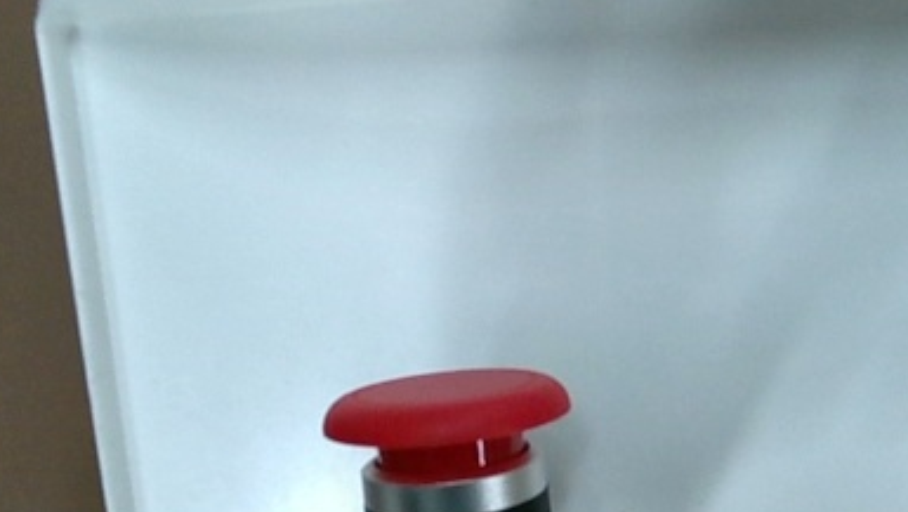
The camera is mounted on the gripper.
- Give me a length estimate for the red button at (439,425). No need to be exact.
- 4 cm
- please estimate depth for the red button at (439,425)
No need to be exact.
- 14 cm
